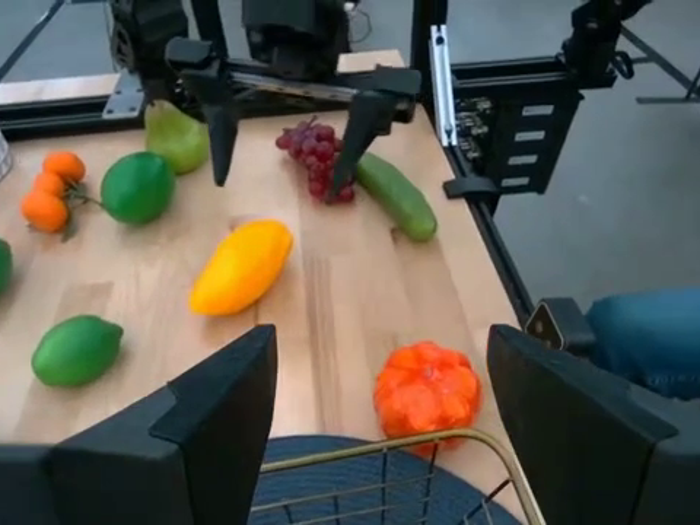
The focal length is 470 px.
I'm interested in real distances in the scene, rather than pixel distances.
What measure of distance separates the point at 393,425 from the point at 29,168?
1.852 feet

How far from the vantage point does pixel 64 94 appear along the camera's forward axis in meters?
0.704

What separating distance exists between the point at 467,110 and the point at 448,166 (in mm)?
177

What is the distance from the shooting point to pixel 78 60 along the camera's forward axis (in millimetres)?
2773

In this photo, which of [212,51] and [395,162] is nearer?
[212,51]

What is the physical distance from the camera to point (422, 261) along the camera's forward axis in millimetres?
467

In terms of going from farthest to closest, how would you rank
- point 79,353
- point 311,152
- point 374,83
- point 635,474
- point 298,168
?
1. point 298,168
2. point 311,152
3. point 79,353
4. point 374,83
5. point 635,474

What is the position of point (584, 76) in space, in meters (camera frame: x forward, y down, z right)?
(0.678, -0.264, 0.332)

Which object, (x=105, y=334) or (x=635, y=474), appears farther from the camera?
(x=105, y=334)

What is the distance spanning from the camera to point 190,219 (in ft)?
1.697

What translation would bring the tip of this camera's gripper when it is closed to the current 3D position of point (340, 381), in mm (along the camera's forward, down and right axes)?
(270, 76, -15)

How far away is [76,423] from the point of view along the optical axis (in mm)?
358

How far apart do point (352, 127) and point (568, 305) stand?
0.209 meters

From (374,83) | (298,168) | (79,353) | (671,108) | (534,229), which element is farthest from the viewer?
(671,108)

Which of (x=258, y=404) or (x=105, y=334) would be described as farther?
(x=105, y=334)

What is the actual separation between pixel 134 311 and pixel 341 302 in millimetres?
192

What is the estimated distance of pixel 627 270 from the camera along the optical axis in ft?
5.077

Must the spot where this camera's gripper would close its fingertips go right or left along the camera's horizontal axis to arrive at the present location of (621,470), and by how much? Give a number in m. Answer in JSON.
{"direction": "right", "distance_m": 0.029}

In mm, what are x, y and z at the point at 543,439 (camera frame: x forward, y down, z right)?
(82, 31, 34)

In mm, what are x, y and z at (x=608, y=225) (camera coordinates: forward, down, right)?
(1686, -131, 913)

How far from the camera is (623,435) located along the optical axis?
0.206ft

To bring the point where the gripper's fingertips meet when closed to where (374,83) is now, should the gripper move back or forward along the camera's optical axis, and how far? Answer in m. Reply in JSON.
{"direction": "forward", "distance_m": 0.212}

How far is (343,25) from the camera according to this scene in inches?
12.83

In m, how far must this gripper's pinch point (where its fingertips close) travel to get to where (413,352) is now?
0.235

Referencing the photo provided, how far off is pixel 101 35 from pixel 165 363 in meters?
3.356

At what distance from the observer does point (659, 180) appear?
1.845 meters

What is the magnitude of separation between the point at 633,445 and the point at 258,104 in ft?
2.154
